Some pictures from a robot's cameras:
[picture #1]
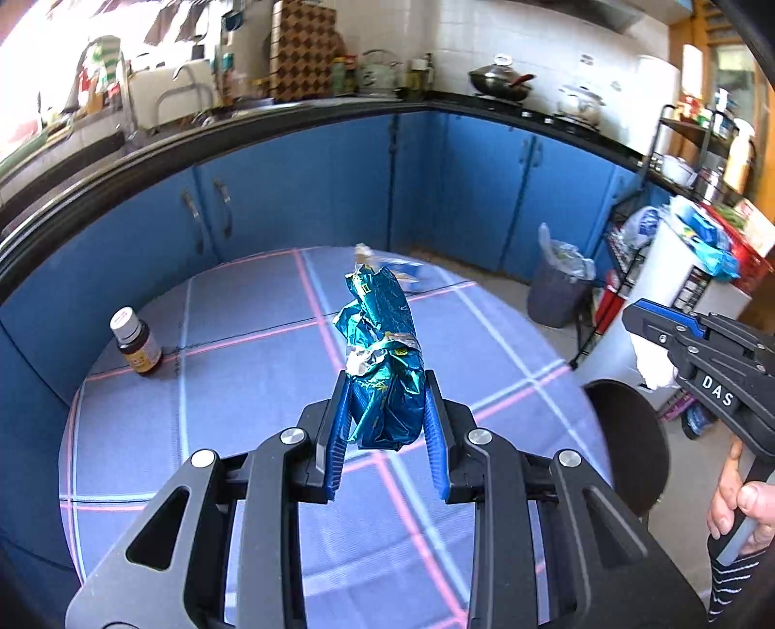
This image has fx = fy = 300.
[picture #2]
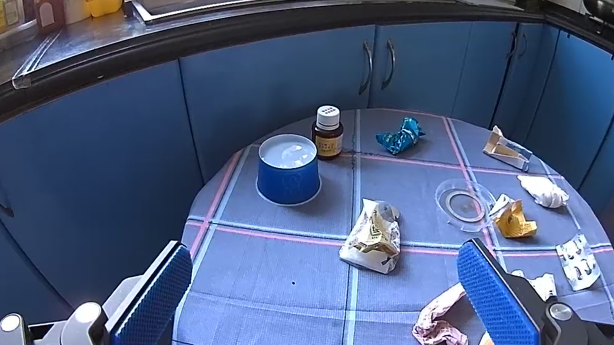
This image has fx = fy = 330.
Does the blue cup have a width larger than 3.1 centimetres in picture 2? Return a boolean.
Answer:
True
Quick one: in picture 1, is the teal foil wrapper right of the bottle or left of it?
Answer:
Right.
